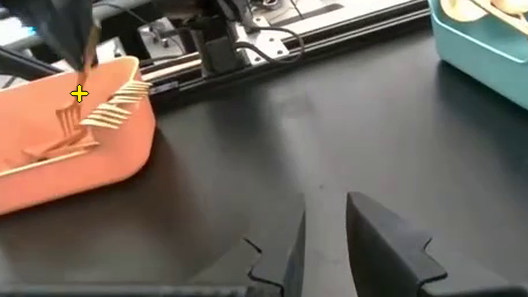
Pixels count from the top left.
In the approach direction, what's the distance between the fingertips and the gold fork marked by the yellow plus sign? 32.4 centimetres
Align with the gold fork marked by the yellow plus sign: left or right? left
